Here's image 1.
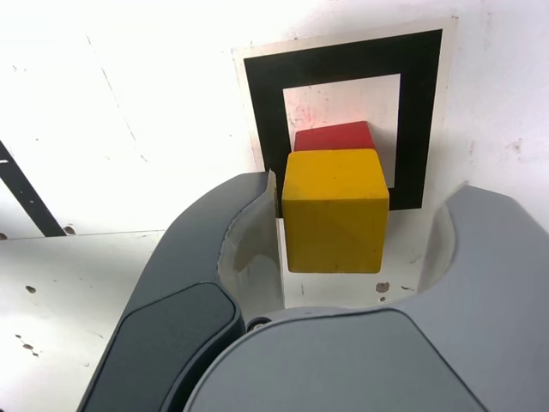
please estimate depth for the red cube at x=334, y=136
Approximately 18.1 cm.

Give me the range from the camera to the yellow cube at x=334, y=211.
Approximately 12.3 cm.

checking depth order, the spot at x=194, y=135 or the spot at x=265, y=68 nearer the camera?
The spot at x=265, y=68.

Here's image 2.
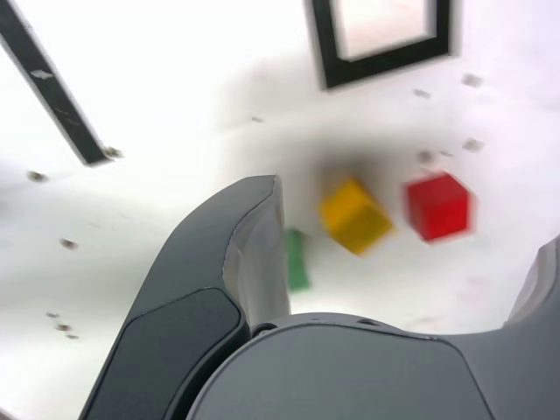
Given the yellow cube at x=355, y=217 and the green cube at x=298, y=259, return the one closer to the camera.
The yellow cube.

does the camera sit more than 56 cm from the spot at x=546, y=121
No.

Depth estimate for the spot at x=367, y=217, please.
Approximately 26.5 cm.

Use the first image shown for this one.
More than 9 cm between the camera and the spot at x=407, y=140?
Yes.

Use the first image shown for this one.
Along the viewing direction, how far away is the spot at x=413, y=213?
Approximately 22.2 cm.

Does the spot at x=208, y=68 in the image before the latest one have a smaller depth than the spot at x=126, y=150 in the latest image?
Yes.

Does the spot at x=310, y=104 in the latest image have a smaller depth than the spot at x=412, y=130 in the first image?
No.

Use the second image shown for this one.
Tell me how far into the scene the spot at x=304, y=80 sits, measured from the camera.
Approximately 24.3 cm.

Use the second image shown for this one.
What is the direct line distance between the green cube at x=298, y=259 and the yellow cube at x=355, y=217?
Approximately 6.9 cm.

